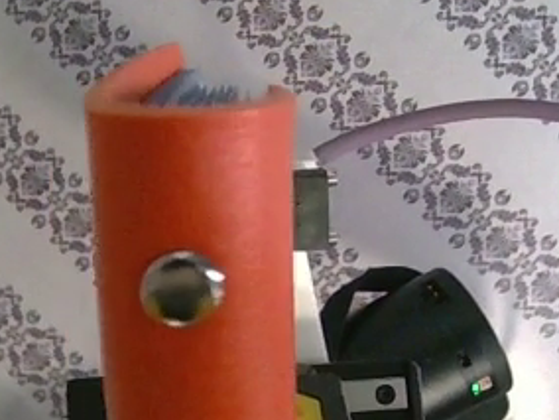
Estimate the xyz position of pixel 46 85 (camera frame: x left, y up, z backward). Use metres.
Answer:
(0.225, 0.119, -0.736)

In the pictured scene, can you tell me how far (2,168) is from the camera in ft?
2.455

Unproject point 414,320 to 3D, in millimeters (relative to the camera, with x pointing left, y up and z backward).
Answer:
(-50, -42, -294)

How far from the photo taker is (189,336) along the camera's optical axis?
70mm

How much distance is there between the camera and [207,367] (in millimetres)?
71

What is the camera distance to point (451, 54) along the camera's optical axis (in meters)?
0.707

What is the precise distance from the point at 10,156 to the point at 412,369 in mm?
607

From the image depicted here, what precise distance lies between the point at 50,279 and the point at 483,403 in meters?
0.551

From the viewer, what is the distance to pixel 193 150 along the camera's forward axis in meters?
0.066

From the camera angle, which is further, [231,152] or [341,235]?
[341,235]

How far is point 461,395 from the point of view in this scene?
0.292 metres

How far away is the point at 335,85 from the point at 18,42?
30.5cm

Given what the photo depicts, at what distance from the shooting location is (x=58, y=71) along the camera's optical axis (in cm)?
73.4

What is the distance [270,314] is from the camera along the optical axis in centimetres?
7.4

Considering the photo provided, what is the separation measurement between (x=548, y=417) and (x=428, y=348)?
1.686 ft

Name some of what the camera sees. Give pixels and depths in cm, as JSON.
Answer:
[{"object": "metal snap stud", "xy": [184, 288], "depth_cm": 6.9}]

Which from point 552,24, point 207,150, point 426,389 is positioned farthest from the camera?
point 552,24

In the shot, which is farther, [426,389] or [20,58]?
[20,58]
